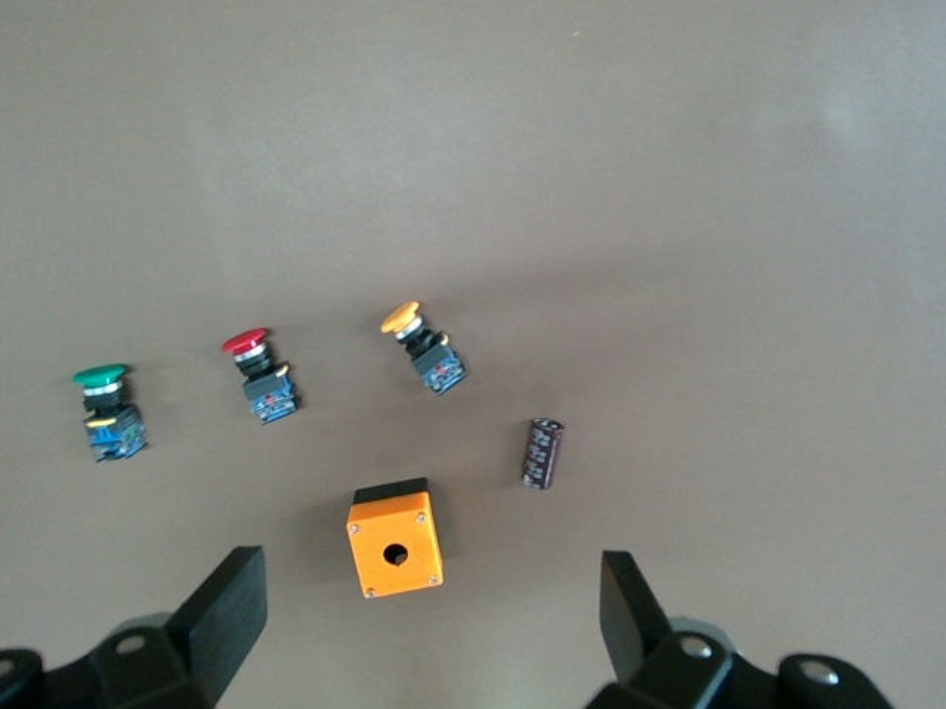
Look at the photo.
Prompt: distance camera the orange box at (393,535)
Answer in cm.
Response: 49.8 centimetres

Prompt: Before I do anything, I need to know how wide the orange box at (393,535) is. Answer in cm.
Response: 7.7 centimetres

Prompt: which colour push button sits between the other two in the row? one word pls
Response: Red

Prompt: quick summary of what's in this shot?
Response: A gripper's two black fingers reach in over a plain grey surface holding three push-button switches, an enclosure box with a hole in it, and a small dark cylinder that looks like a capacitor.

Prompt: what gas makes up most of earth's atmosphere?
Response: Nitrogen

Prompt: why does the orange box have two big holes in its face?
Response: It only has one big hole, in the middle of the face.

